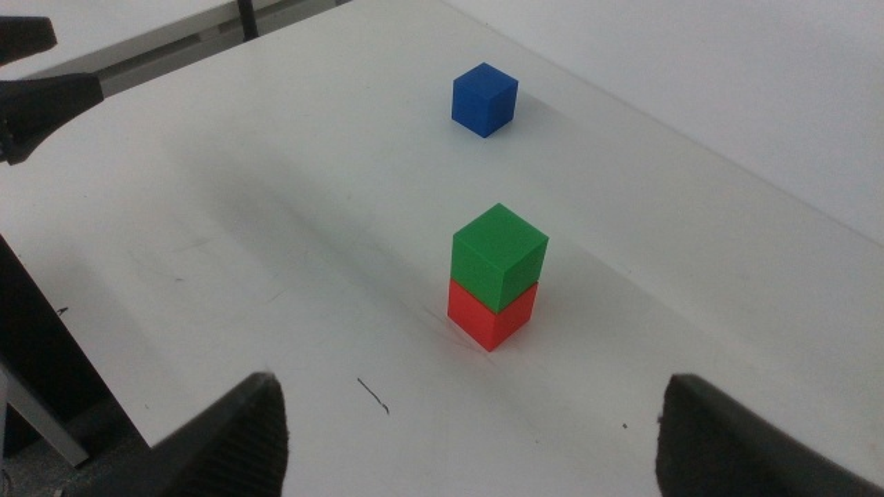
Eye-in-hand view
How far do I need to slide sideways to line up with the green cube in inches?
right 1.4in

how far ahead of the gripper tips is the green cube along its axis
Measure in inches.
12.5in

